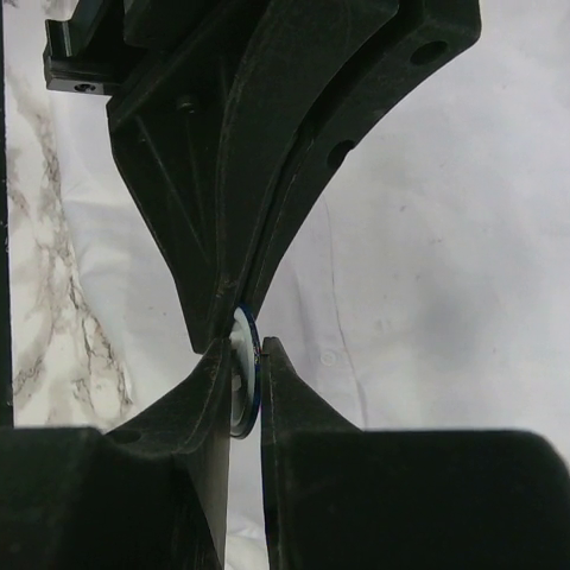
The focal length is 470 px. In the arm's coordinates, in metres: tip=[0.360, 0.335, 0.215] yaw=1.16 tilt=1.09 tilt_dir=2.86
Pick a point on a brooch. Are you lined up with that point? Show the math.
Brooch: pixel (245, 368)
Going straight down, the gripper lands at: (323, 366)
Offset right in the picture ≈ 0.001 m
Offset up in the picture ≈ -0.006 m
Picture right, in the arm's axes = (cos(yaw), sin(yaw)) = (cos(1.16), sin(1.16)) = (0.399, 0.917)
Picture up, in the arm's axes = (-sin(yaw), cos(yaw)) = (-0.917, 0.399)
Move = offset right × picture right + offset up × picture up = 0.001 × (0.399, 0.917) + (-0.006) × (-0.917, 0.399) = (0.006, -0.001) m
Goal = tip + move = (0.360, 0.335) + (0.006, -0.001) = (0.366, 0.334) m
Distance to move = √(0.006² + (-0.001)²) = 0.006 m
Lined up (within 0.02 m)? 0.006 < 0.02, so yes
